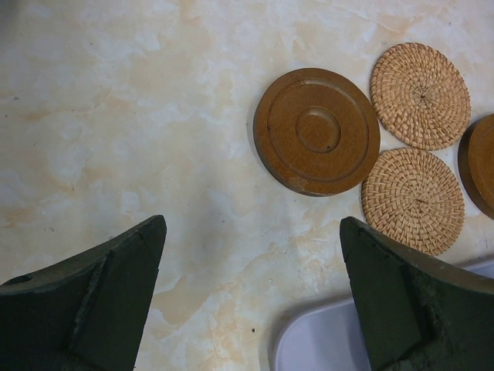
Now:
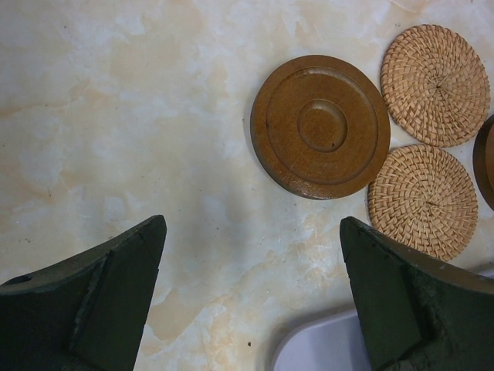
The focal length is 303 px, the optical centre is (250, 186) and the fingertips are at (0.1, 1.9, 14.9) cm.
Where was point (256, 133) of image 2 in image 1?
[259, 135]
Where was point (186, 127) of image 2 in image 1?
[195, 130]
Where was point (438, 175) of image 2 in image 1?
[425, 175]
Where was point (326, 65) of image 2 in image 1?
[321, 76]
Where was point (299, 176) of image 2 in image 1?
[298, 174]
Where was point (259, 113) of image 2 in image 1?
[261, 117]
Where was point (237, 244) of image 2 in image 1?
[241, 236]
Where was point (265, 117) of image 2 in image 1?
[266, 121]
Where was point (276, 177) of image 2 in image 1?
[277, 175]
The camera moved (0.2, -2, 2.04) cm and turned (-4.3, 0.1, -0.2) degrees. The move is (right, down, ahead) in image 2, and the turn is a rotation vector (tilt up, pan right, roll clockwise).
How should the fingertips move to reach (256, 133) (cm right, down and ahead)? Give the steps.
In image 1: (259, 135)
Lens distortion: small
Corrected for the turn = (259, 135) rotated by (4.3, -0.1, 0.2) degrees = (259, 111)
Disparity in y = 111 − 133 = -22 px
Pixels from centre = 111 − 186 = -75 px
Depth = (focal length × move down − pixels from centre × move ahead) / disparity = (303 × (-2) − (-75) × 2.04) / (-22) = (-606 − (-153)) / (-22) = -453 / (-22) = 20.6 cm
Right of the camera = (x − centre x) × depth / focal length = (256 − 250) × 20.6 / 303 = 0.4 cm
Down from the camera = (y − centre y) × depth / focal length = (133 − 186) × 20.6 / 303 = -3.6 cm
From the fingertips = (right, down, depth) − fingertips = (0.4, -3.6, 20.6) − (0.1, 1.9, 14.9) = (0.3, -5.5, 5.7) cm
If I closed now, would that point be between the fingertips? no
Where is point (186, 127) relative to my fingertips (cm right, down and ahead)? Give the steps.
In image 1: (195, 130)
Lens distortion: small
Corrected for the turn = (195, 130) rotated by (4.3, -0.1, 0.2) degrees = (194, 106)
Disparity in y = 106 − 127 = -21 px
Pixels from centre = 106 − 186 = -80 px
Depth = (focal length × move down − pixels from centre × move ahead) / disparity = (303 × (-2) − (-80) × 2.04) / (-21) = (-606 − (-163.2)) / (-21) = -442.8 / (-21) = 21.1 cm
Right of the camera = (x − centre x) × depth / focal length = (186 − 250) × 21.1 / 303 = -4.5 cm
Down from the camera = (y − centre y) × depth / focal length = (127 − 186) × 21.1 / 303 = -4.1 cm
From the fingertips = (right, down, depth) − fingertips = (-4.5, -4.1, 21.1) − (0.1, 1.9, 14.9) = (-4.6, -6.0, 6.2) cm
If I closed now, would that point be between the fingertips? no
